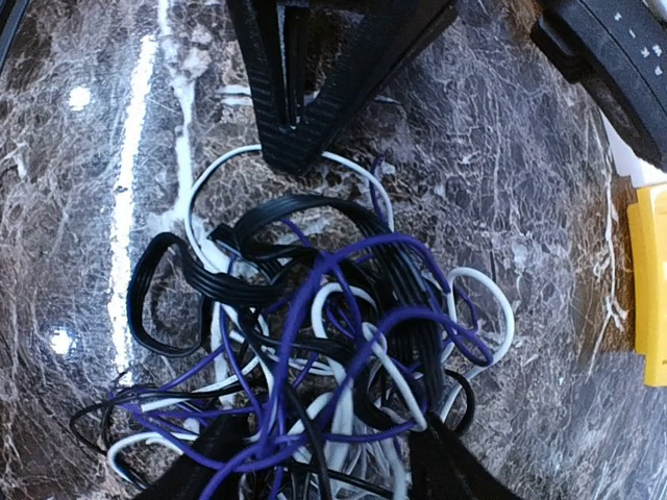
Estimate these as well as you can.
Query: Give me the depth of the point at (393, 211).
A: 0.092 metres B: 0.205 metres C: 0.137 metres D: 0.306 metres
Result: C
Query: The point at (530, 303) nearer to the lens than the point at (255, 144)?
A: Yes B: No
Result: B
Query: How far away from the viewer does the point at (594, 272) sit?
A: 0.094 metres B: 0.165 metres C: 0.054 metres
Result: B
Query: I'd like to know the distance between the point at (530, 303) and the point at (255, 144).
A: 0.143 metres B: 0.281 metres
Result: A
